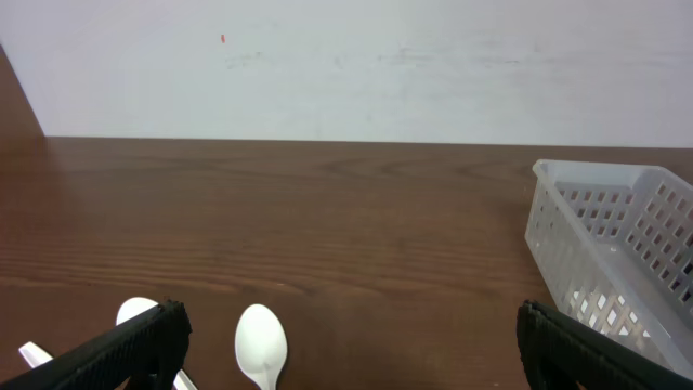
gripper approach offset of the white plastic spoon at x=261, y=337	12 centimetres.
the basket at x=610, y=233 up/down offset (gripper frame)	Down: 13 centimetres.
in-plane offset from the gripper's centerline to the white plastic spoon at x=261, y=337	Left: 7 centimetres and down: 14 centimetres.
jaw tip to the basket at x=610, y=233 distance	39 centimetres.
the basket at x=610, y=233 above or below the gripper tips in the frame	Above.
